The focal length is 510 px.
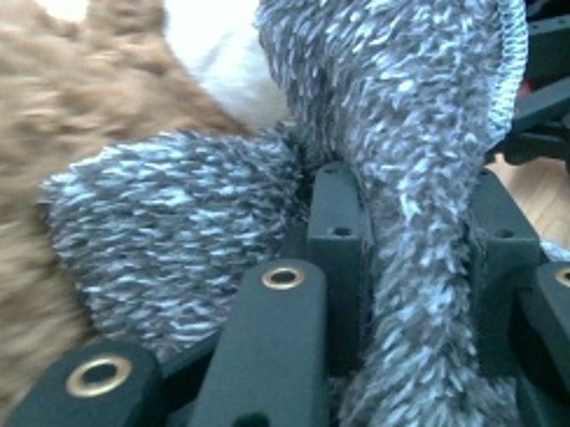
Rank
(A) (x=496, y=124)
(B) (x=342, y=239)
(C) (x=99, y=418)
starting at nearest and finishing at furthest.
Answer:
1. (C) (x=99, y=418)
2. (B) (x=342, y=239)
3. (A) (x=496, y=124)

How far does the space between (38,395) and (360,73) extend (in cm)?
7.2

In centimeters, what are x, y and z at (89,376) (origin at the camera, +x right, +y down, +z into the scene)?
(-2.3, 2.0, 6.6)

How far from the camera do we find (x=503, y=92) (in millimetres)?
110

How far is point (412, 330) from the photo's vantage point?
0.267ft

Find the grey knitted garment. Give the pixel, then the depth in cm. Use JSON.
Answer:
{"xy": [400, 164], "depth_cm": 9.0}

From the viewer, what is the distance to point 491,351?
8.2cm

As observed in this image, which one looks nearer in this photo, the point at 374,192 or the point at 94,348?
the point at 94,348

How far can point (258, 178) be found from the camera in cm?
13.3

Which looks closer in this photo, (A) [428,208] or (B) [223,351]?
(B) [223,351]

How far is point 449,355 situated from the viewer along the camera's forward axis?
81 millimetres

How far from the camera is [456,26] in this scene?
9.4cm

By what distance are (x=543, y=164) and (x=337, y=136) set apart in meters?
0.196

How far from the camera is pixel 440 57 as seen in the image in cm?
9.3

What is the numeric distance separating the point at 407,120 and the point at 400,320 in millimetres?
37

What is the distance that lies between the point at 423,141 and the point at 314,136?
0.033 m

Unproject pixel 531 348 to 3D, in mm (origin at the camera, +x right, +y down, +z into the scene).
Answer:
(38, 21, 73)

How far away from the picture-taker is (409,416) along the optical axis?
7.8cm
